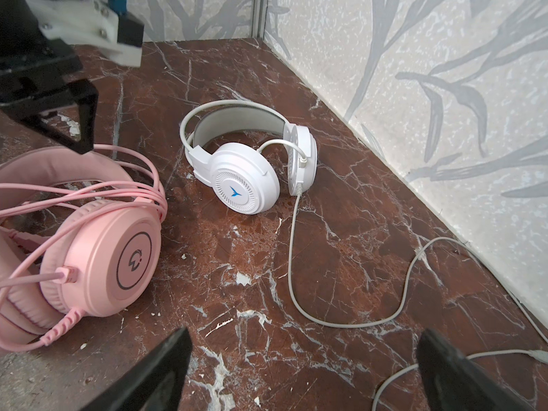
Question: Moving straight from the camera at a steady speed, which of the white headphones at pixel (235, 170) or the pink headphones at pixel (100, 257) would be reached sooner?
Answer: the pink headphones

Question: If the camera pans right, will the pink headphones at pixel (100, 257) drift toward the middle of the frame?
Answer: no

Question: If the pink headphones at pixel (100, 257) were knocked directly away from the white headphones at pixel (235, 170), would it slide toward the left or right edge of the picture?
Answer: left

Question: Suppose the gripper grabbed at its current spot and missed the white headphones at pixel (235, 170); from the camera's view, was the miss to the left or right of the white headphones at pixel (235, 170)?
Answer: right

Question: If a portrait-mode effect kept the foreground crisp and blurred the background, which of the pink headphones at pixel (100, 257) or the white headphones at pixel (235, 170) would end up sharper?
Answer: the pink headphones

